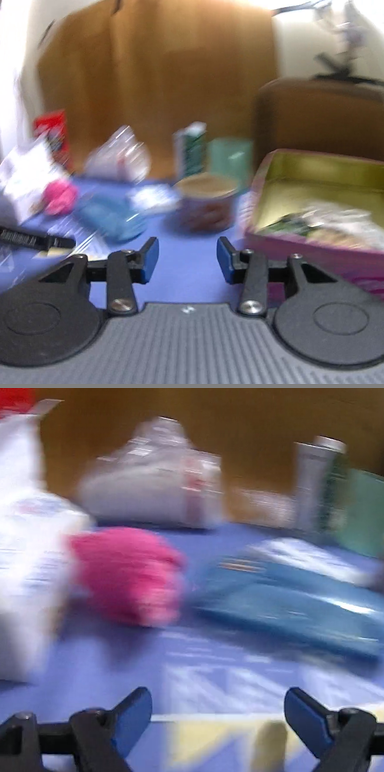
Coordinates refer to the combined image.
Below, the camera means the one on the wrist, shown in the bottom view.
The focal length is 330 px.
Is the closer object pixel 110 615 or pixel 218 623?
pixel 110 615

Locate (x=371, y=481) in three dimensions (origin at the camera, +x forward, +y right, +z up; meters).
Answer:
(0.323, 0.202, 0.120)

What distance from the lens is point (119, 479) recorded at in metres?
0.333

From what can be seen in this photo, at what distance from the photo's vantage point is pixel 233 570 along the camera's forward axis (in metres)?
0.211

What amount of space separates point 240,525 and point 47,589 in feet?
0.862

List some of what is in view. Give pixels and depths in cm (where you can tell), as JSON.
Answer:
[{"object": "small white packet", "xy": [305, 556], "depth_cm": 28.3}, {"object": "carton", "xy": [319, 485], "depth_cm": 33.0}, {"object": "green mug", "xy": [376, 514], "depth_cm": 32.7}, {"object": "blue pouch", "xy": [294, 607], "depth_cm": 19.2}, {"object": "clear bag", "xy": [154, 483]}, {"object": "blue worktop", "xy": [110, 667], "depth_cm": 17.1}]

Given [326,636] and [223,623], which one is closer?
[326,636]

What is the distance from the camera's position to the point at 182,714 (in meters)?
0.147

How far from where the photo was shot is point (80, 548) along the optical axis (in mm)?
194

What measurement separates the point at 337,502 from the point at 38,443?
414 millimetres

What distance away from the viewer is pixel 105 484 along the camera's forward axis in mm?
336

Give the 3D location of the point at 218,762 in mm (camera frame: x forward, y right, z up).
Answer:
(125, 11, -79)

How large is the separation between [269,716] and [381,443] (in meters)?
0.424

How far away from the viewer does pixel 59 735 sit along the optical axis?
8.0 cm

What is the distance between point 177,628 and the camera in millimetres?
205

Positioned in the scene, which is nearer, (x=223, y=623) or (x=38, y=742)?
(x=38, y=742)

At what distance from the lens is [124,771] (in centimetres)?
6.3

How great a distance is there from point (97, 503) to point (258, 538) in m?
0.181
